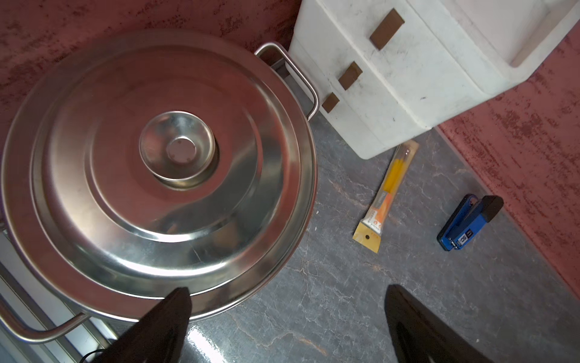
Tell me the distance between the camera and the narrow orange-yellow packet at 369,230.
40.0 cm
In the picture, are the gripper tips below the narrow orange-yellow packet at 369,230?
yes
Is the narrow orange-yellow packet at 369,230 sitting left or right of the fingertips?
right
